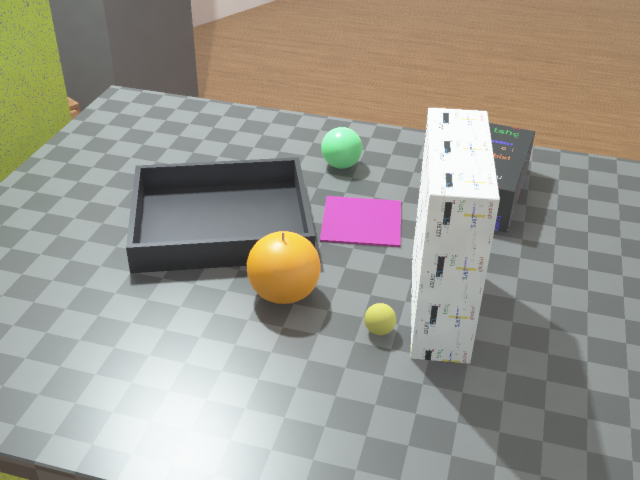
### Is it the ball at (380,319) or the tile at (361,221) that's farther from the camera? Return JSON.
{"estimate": "tile"}

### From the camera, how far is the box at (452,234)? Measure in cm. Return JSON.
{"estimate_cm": 70.6}

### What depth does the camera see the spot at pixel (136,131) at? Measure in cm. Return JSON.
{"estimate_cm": 117.8}

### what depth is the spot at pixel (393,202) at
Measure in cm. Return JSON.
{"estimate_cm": 102.7}

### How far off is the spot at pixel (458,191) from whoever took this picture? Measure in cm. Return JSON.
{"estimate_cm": 68.7}

